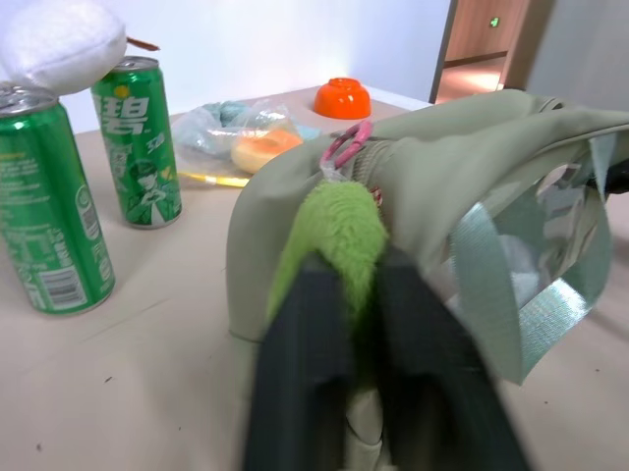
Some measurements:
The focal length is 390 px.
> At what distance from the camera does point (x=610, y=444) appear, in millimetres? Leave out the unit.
208
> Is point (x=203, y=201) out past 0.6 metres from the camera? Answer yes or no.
no
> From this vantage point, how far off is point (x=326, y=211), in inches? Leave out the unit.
3.5
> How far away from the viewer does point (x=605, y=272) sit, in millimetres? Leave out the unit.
218
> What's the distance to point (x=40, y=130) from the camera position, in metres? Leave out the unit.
0.205
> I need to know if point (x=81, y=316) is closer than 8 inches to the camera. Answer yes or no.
no
